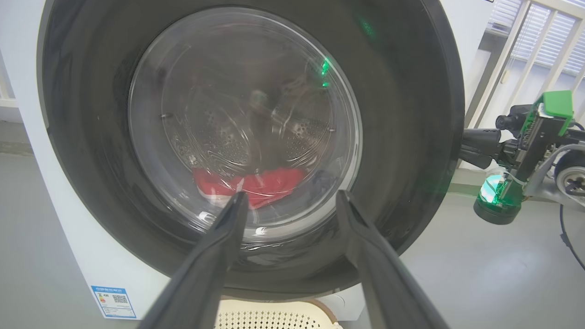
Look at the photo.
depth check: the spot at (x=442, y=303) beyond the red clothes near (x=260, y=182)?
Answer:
Yes
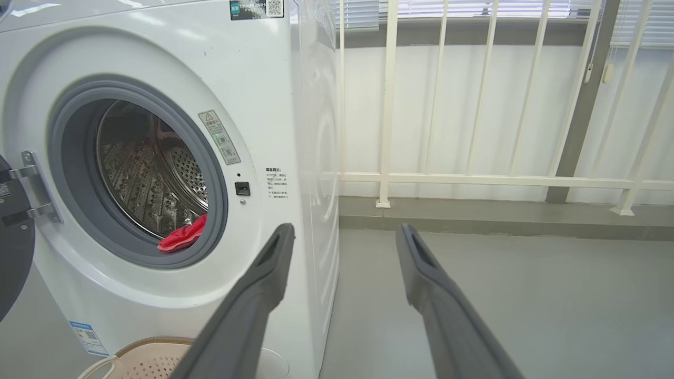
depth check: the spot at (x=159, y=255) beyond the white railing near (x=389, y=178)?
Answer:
No
